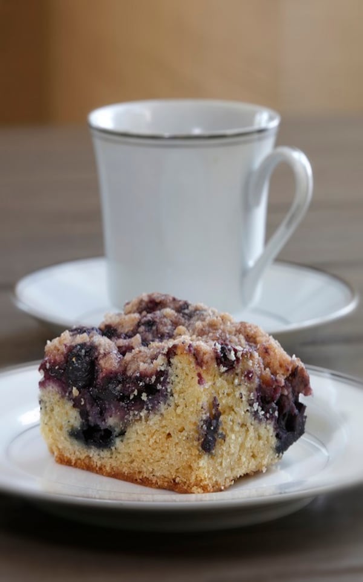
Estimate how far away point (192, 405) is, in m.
0.41
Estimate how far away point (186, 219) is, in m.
0.55
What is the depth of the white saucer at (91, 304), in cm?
56.7
